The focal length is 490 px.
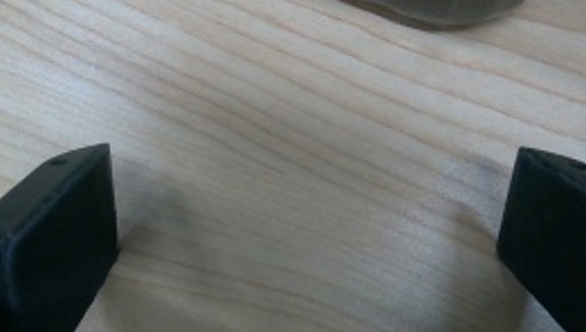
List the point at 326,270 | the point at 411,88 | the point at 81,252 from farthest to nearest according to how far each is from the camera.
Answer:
the point at 411,88 > the point at 326,270 > the point at 81,252

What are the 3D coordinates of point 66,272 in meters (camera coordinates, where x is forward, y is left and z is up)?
(0.069, 0.033, -0.016)

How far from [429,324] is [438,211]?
0.077ft

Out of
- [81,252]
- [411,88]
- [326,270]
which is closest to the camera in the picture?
[81,252]

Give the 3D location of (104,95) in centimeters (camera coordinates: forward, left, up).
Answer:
(11.5, 4.6, 1.7)

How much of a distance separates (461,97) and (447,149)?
0.015m

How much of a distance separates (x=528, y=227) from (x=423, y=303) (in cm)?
2.5

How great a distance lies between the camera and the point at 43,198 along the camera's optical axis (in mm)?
65

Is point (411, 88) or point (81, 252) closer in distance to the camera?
point (81, 252)

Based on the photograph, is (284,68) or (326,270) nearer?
(326,270)

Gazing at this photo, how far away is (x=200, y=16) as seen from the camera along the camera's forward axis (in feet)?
0.417

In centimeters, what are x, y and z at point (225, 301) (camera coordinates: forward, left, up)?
(9.5, 1.3, -2.6)

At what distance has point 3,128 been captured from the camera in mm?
109

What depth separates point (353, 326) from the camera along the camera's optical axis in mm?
95

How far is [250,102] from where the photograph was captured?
0.116 meters

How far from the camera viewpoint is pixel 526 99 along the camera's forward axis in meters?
0.120

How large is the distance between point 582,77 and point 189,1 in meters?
0.102

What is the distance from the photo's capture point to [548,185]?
3.14 inches

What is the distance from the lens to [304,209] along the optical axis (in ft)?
0.344

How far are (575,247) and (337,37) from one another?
0.245ft

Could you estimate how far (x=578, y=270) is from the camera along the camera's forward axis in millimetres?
75

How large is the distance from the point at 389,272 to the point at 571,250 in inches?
1.33

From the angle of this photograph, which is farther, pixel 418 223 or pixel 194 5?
pixel 194 5
